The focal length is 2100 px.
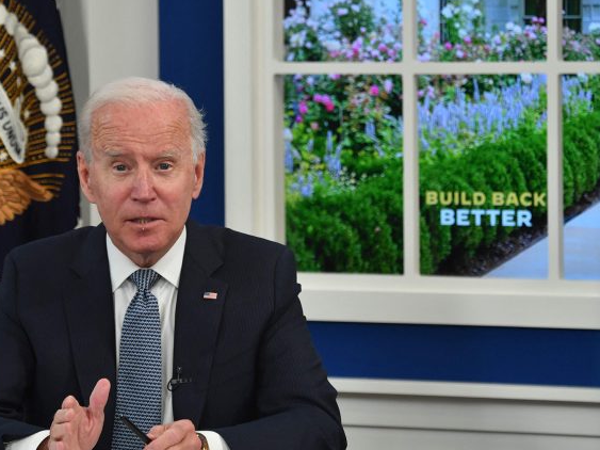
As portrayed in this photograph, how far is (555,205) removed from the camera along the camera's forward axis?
5.36 meters

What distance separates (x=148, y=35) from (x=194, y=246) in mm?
1964

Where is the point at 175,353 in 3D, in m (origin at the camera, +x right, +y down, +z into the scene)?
(-0.21, 0.22, 3.56)

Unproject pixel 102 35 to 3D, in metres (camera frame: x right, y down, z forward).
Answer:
(-0.53, -0.51, 5.62)

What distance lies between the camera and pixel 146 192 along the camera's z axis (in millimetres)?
3515

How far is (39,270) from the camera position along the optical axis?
3.78m

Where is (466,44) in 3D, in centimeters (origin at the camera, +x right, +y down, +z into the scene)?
(44, -48, 554)

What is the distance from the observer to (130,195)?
3.54 m

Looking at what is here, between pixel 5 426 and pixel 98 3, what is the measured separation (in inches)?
100

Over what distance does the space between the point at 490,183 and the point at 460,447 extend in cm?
71

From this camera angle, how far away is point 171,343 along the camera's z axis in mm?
3614

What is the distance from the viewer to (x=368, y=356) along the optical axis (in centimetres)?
543

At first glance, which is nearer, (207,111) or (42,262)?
(42,262)

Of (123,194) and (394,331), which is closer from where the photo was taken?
(123,194)

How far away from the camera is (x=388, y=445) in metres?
5.44

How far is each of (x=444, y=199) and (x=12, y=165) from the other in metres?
1.17

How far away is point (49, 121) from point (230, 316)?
1757 mm

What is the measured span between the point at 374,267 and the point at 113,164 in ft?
7.22

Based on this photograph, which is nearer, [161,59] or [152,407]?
[152,407]

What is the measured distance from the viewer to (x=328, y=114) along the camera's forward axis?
5.77 meters

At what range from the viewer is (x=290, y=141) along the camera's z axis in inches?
229
